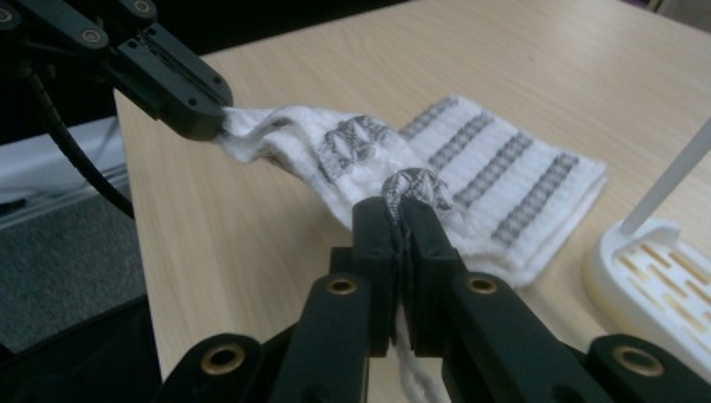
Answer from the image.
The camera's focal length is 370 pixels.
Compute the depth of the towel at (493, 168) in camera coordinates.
About 0.273 m

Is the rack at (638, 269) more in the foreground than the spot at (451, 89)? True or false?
True

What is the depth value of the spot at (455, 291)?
About 0.068 m

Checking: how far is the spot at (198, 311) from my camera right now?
About 0.206 m

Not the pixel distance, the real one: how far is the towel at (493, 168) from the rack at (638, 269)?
About 0.109 m

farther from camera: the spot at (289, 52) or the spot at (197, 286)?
The spot at (289, 52)

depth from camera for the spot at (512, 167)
About 0.273 m

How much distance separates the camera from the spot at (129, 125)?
About 0.318 m

